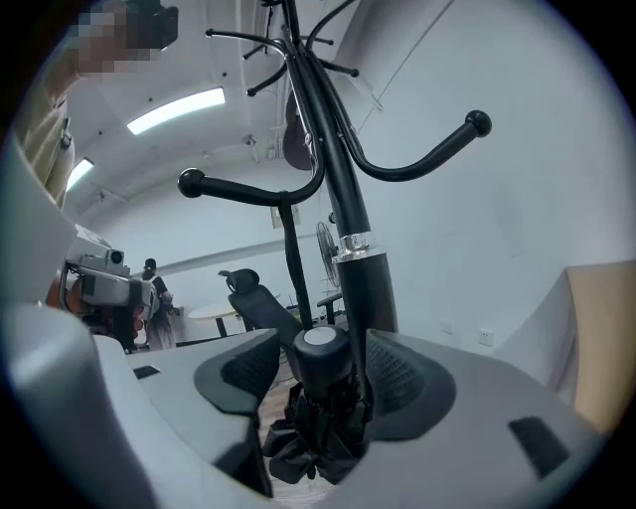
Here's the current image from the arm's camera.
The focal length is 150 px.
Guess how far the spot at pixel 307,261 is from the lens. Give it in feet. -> 8.6 ft
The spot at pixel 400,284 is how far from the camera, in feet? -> 3.9 ft
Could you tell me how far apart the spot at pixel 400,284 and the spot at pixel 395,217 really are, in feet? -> 1.9 ft
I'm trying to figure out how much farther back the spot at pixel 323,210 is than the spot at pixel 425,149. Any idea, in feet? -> 6.4 ft
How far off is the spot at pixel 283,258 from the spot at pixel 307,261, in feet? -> 1.4 ft
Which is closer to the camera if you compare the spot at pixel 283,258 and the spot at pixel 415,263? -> the spot at pixel 415,263
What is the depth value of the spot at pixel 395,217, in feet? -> 3.7 ft
